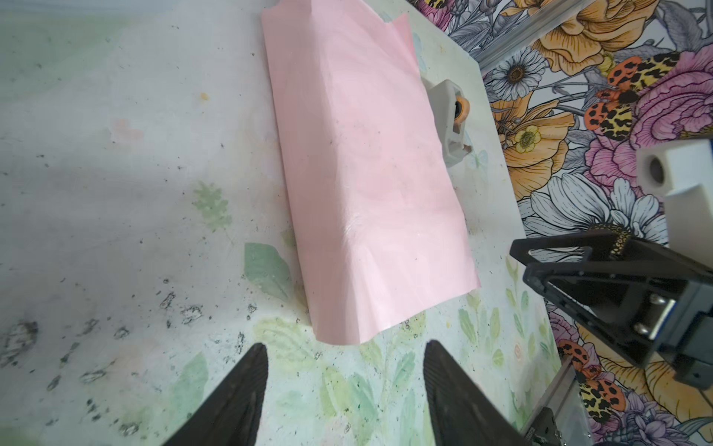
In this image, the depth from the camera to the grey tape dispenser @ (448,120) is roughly 38.2 cm.
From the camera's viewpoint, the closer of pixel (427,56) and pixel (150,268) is pixel (150,268).
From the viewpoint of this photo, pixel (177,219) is 16.8 cm away.
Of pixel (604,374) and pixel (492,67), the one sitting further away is pixel (492,67).
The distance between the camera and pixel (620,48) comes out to 52.1 cm.
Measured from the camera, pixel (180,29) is 19.9 cm away.
